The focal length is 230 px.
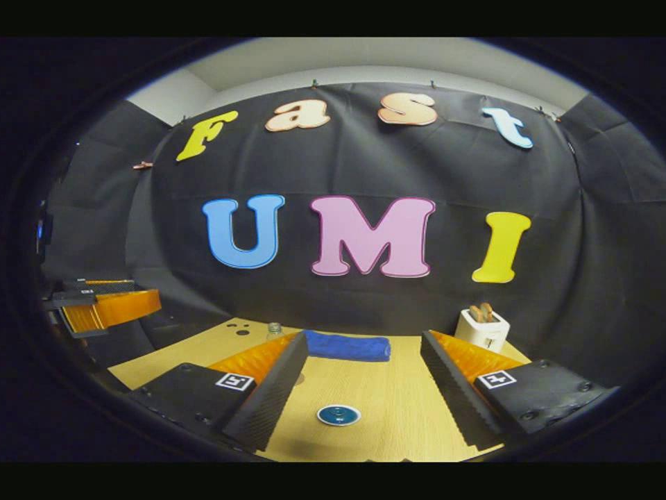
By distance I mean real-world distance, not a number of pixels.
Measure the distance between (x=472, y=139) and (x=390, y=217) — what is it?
1.471ft

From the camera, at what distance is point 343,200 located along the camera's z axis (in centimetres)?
68.5

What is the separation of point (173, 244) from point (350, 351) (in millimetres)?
923

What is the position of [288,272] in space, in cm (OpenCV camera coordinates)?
(-15.6, 8.7, 75.2)

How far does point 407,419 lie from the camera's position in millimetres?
357

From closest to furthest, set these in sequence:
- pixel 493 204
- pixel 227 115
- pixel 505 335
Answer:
pixel 505 335
pixel 493 204
pixel 227 115

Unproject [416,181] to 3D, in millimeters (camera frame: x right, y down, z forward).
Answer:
(258, -249, 635)

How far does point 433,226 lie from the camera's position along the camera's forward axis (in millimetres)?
640

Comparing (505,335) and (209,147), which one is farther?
(209,147)

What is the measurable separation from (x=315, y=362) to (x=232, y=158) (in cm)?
90.0

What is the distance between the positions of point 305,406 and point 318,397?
0.05 meters

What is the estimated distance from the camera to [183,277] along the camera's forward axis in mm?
847

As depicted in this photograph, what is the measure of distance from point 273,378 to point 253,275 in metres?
0.75

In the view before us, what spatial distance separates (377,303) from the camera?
715 mm

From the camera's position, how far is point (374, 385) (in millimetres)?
526

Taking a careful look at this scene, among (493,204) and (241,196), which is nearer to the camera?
(493,204)

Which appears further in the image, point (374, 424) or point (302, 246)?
point (302, 246)

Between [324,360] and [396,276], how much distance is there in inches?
16.10

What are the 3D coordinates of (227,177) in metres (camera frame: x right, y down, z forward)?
(-0.418, -0.316, 0.753)

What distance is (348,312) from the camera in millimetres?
744

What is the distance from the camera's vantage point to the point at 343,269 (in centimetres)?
71.5

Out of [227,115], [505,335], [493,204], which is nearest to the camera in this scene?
[505,335]

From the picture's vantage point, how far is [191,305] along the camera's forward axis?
0.85 m
